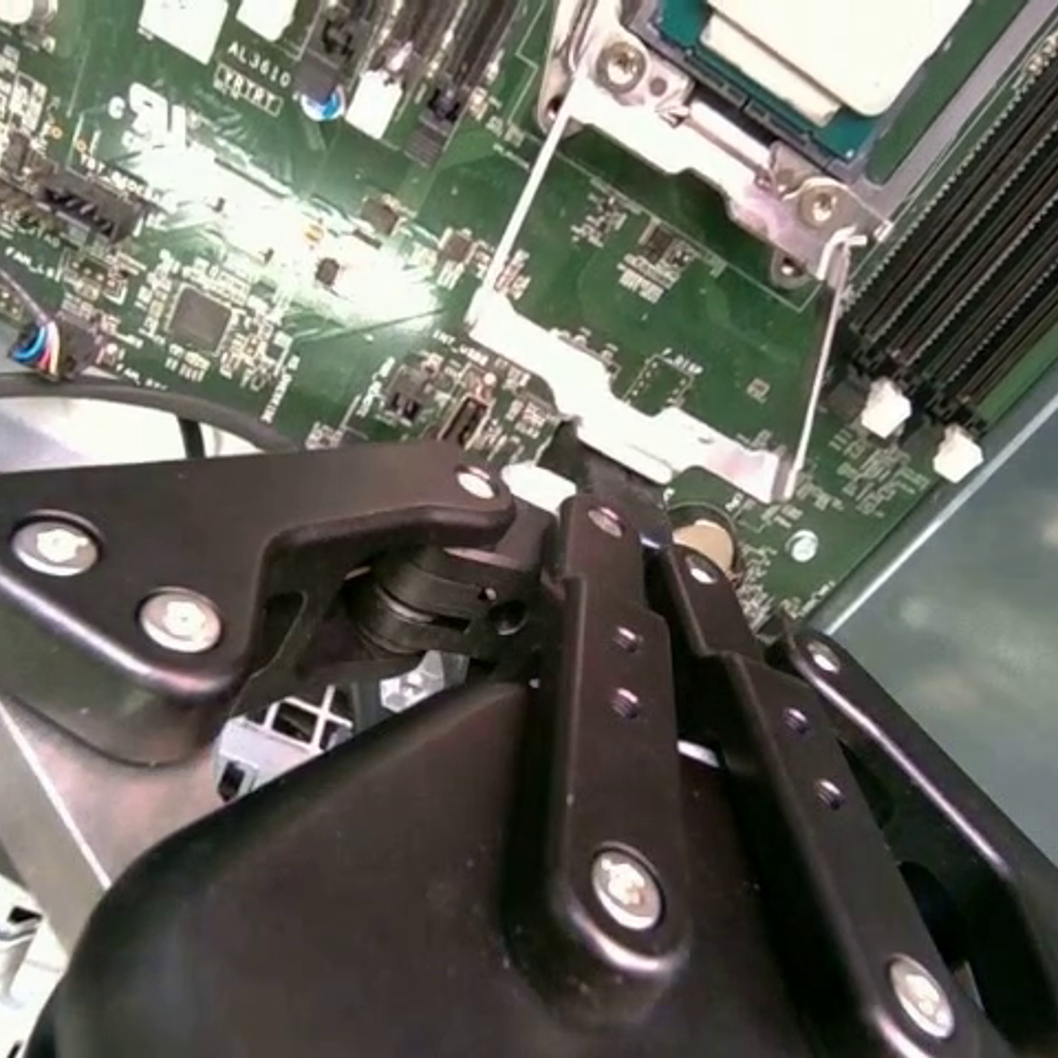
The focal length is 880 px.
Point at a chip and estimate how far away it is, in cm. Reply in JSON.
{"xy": [201, 320], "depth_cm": 18.5}
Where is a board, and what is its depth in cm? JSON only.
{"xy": [298, 276], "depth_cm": 18.0}
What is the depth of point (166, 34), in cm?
15.7
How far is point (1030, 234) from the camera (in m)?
0.173
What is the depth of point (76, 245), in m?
0.178
